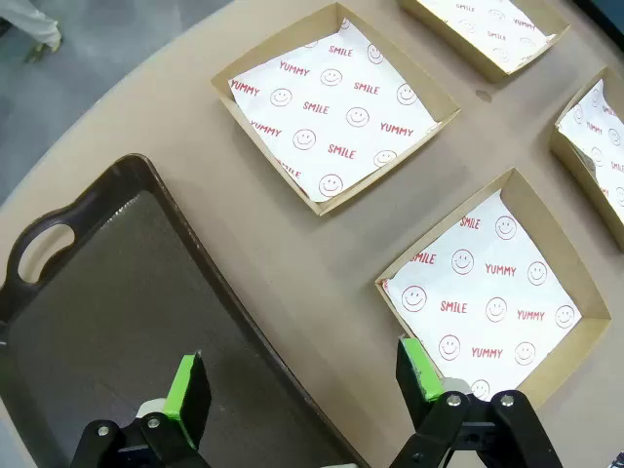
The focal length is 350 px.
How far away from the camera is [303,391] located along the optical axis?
220 millimetres

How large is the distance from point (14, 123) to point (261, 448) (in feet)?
5.22

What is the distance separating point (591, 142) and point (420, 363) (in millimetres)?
277

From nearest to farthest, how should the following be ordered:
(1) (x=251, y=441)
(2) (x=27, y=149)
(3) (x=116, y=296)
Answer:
(1) (x=251, y=441) < (3) (x=116, y=296) < (2) (x=27, y=149)

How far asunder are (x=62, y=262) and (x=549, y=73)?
49.6 centimetres

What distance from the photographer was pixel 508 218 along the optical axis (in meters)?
0.24

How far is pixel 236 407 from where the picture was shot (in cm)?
23.5

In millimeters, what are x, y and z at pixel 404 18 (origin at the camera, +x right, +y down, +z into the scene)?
(93, -211, 280)

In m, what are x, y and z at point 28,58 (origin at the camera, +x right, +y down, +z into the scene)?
(-1.299, -0.859, 1.122)

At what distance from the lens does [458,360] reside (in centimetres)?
22.9

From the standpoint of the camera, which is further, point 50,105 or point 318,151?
point 50,105

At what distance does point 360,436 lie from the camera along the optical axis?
0.23 meters

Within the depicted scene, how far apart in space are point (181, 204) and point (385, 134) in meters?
0.17

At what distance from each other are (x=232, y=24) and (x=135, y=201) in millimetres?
194

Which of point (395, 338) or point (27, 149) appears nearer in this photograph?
point (395, 338)

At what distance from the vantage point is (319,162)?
0.26 metres

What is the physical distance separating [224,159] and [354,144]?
0.10 metres

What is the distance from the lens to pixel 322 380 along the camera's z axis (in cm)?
23.8

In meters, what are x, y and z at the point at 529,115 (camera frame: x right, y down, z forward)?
(0.198, -0.111, 0.255)

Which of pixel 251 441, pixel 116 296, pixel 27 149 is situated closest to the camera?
pixel 251 441

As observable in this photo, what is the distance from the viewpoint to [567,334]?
218 mm

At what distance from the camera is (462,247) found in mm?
241
